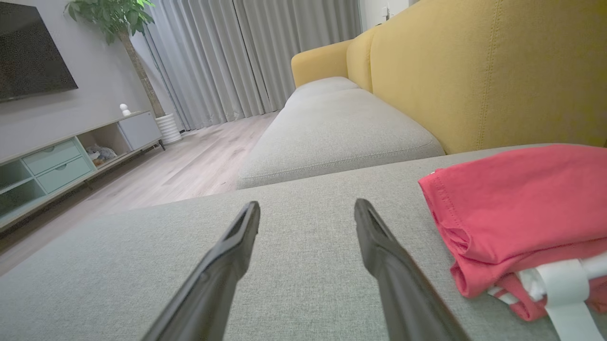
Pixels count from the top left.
### Estimate how far point <448, 34> lies from the garment at <517, 208> in the physical scene. I need it in inches. Format: JSON
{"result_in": 20.2}

### Estimate how far point <70, 215> lies from the low TV cabinet at <71, 157> in the physical scene. I need it in inches. Format: JSON
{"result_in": 19.7}

### Estimate how far point <350, 104> lies from point <274, 240> in the physical scene. I need it in inches. Format: JSON
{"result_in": 32.8}

### Estimate how far point <247, 303> lies from point <66, 92> in the physical scene. I need it in inches. Format: JSON
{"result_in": 119.1}

### At what distance from the camera does the garment at <517, 208> appear in inches? Format: JSON
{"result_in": 7.1}

### How far does the low TV cabinet at <71, 157> lie from the point of view of this shot in inches? Format: JSON
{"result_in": 69.5}

